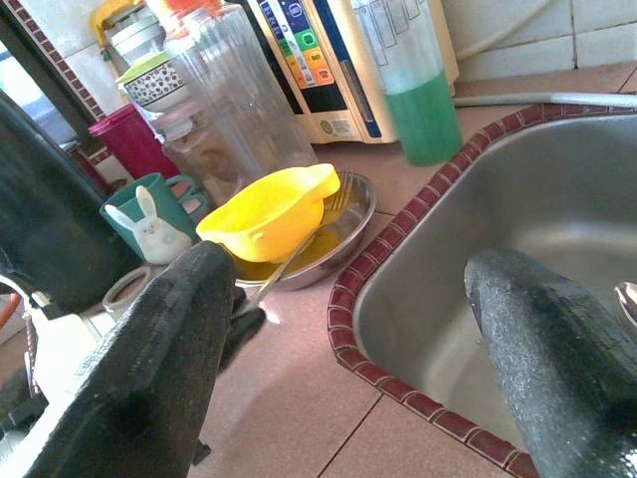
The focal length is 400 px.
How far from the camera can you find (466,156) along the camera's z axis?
397 mm

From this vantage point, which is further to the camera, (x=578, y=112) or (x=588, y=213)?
(x=588, y=213)

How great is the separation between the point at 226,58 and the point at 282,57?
0.090 m

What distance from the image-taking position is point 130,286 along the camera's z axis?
0.483 metres

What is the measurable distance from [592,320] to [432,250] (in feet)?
1.039

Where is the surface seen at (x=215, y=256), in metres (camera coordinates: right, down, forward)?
(-0.024, 0.005, 0.093)

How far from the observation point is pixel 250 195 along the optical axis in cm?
40.5

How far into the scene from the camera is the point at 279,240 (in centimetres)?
34.2

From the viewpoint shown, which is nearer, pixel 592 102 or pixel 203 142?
pixel 592 102

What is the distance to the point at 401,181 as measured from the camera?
40.5cm

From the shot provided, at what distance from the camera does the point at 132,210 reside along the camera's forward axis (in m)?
0.439

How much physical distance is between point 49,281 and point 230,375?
307 millimetres

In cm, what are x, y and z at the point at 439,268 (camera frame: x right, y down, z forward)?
(11.7, 3.3, 38.6)

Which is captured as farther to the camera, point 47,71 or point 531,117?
point 47,71

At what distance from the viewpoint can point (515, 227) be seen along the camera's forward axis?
43.8 centimetres

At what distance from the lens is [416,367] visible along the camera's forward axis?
1.261 ft

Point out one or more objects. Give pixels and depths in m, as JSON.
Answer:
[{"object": "fork handle", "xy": [290, 261], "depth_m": 0.342}]

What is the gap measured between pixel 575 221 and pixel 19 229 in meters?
0.609
